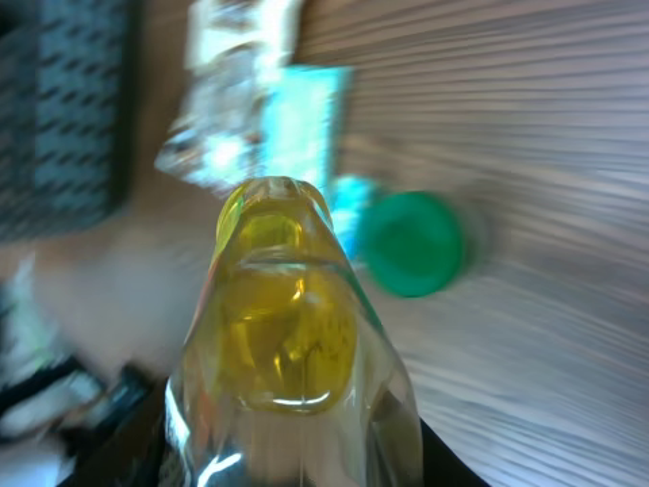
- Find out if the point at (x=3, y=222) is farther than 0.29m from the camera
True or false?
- true
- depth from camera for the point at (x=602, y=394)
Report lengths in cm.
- 29.0cm
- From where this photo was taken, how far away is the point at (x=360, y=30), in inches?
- 14.7in
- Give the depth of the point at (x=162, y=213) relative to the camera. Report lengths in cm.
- 56.1cm
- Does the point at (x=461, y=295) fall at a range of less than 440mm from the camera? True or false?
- true
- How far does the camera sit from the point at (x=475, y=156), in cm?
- 32.7cm
